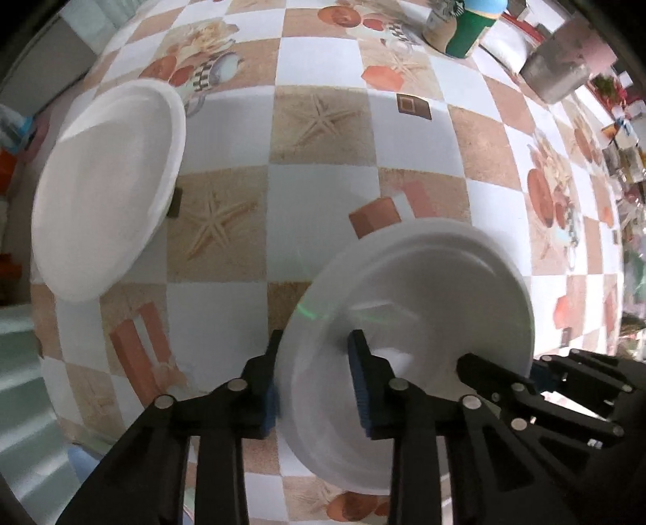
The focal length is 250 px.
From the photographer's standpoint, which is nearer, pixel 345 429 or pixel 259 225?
pixel 345 429

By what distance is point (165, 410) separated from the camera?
2.43 inches

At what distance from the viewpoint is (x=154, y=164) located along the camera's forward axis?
12.4cm

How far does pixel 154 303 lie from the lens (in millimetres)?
129

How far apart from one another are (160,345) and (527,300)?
0.21 metres

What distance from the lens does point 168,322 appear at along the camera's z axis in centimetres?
12.9

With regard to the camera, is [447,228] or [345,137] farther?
[345,137]

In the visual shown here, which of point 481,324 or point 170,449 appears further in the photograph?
point 481,324

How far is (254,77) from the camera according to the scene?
13.3cm

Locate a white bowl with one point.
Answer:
[109,190]

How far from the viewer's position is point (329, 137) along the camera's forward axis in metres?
0.14

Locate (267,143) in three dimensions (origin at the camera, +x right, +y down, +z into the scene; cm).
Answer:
(-3.0, -8.0, 13.3)

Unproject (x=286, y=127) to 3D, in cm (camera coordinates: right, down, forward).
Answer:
(-1.9, -9.2, 13.4)

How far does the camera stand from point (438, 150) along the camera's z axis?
0.14 metres

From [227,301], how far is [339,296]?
71mm

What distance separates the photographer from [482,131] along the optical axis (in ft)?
0.46

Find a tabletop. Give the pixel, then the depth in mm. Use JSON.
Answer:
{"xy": [323, 226], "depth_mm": 134}

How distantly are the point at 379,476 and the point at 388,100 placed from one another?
8.88 inches

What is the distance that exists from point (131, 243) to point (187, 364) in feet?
0.27
